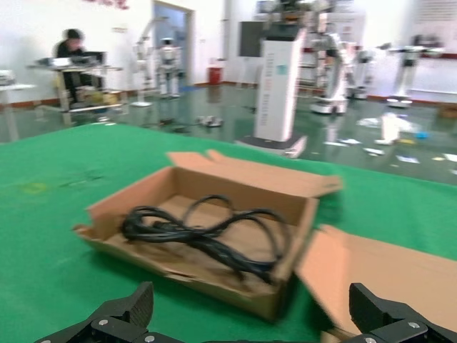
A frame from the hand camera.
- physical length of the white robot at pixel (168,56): 1192 mm
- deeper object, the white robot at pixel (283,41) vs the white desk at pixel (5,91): The white desk
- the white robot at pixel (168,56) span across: 503 mm
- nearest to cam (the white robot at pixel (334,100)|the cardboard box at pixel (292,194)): The cardboard box
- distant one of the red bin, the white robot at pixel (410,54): The red bin
